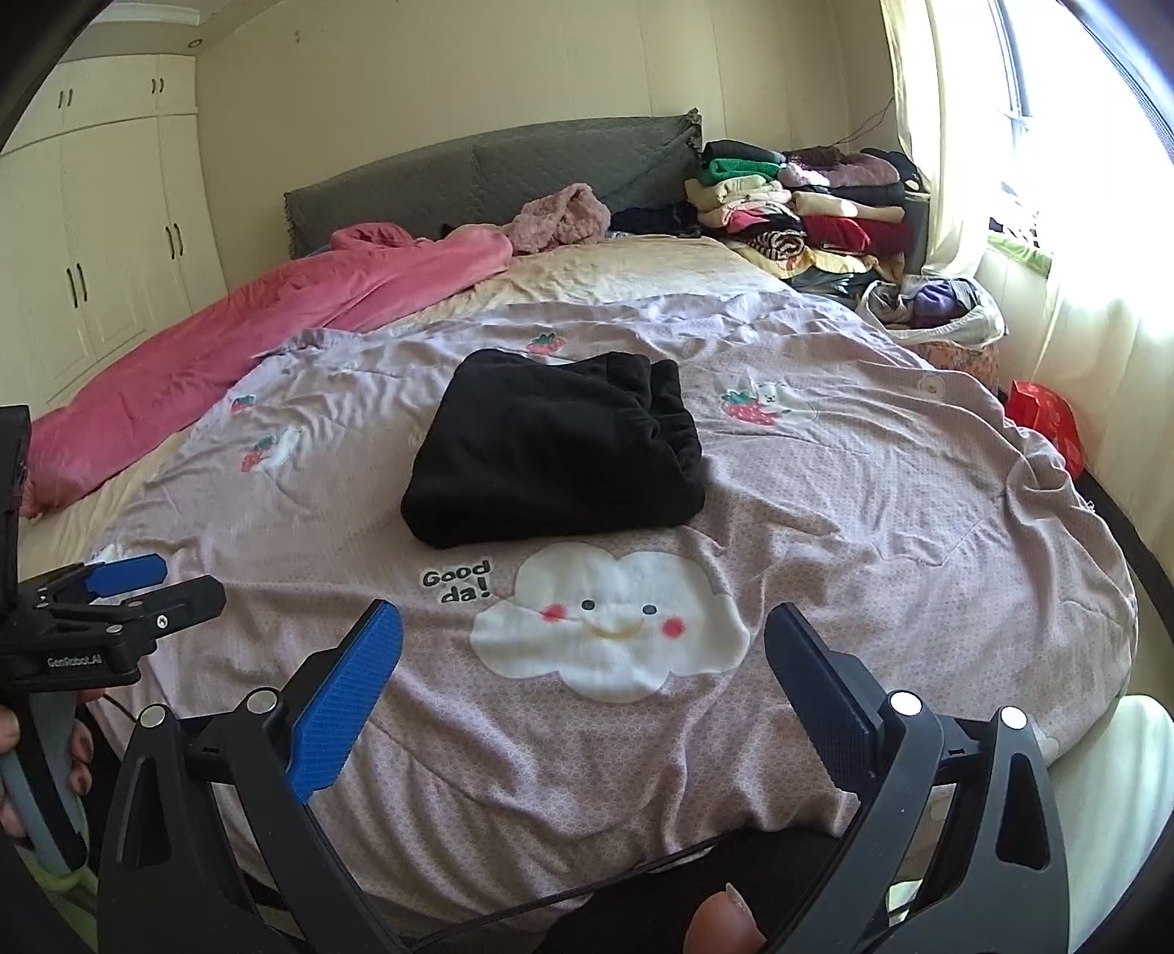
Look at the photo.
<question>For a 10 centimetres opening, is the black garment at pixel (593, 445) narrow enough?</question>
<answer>No.</answer>
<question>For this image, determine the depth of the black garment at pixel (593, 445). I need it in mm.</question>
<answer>Depth: 281 millimetres.</answer>
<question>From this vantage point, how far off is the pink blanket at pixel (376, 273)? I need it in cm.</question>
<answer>Around 96.3 centimetres.</answer>
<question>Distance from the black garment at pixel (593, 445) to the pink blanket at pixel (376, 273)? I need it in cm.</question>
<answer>roughly 99.8 centimetres</answer>
